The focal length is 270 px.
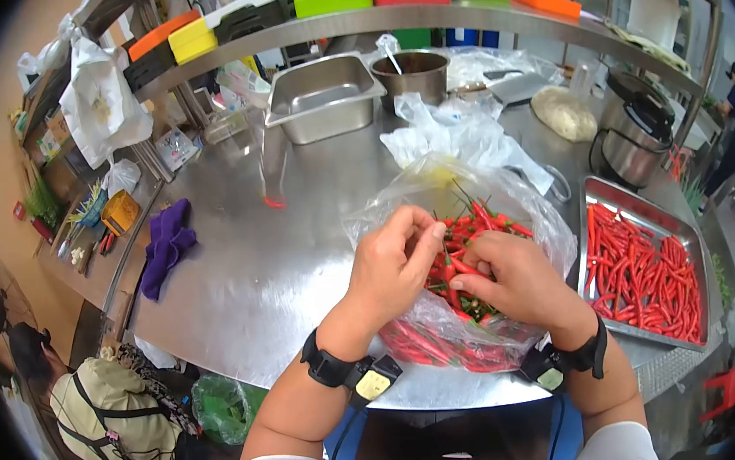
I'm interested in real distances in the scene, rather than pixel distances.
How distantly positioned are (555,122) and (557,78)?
0.57 meters

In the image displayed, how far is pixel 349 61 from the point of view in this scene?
2.237 ft

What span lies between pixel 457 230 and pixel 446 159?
11.2 centimetres

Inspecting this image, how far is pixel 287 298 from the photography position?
1.280 ft

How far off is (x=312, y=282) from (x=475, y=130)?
1.244 ft

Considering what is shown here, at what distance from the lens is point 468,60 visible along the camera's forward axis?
1.00m

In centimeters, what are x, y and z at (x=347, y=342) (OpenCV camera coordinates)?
(-1.9, 10.6, 24.2)

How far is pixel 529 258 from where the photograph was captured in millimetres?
215

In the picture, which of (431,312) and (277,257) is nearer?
(431,312)

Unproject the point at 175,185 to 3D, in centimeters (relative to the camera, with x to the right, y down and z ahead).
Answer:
(-54.5, -11.8, 62.2)

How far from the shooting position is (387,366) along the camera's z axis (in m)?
0.25

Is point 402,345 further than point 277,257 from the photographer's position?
No

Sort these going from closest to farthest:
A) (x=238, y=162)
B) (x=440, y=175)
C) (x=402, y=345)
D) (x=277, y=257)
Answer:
(x=402, y=345) < (x=440, y=175) < (x=277, y=257) < (x=238, y=162)

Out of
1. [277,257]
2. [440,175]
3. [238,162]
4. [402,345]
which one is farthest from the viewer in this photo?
[238,162]

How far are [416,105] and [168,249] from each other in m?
0.59

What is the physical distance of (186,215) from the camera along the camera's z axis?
525 mm

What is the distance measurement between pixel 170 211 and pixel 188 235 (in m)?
0.12

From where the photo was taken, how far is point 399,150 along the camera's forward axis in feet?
1.63

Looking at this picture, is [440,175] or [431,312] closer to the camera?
[431,312]

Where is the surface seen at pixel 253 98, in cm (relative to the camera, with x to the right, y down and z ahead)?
(-31.4, -35.2, 63.0)

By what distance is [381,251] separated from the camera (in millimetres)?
231

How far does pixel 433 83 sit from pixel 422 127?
18.2 centimetres

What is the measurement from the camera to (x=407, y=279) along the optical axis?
0.762ft
